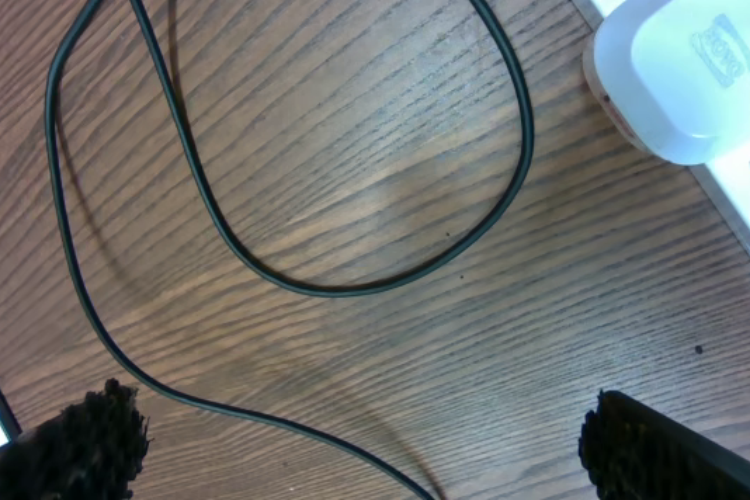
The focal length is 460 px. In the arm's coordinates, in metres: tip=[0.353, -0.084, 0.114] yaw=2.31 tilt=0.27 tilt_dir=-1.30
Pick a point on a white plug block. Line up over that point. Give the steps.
White plug block: pixel (680, 79)
Where the gripper would land: (440, 243)
Offset right in the picture ≈ 0.065 m
Offset up in the picture ≈ 0.068 m
Picture right, in the arm's axes = (cos(yaw), sin(yaw)) = (cos(2.31), sin(2.31)) = (-0.674, 0.739)
Picture up, in the arm's axes = (-sin(yaw), cos(yaw)) = (-0.739, -0.674)
Move = offset right · picture right + offset up · picture up = 0.065 · (-0.674, 0.739) + 0.068 · (-0.739, -0.674) = (-0.094, 0.002) m
New position = tip + move = (0.353, -0.084) + (-0.094, 0.002) = (0.259, -0.082) m
Length of the move = √((-0.094)² + 0.002²) = 0.094 m
Lined up before moving (within 0.02 m)? 0.094 ≥ 0.02, so no
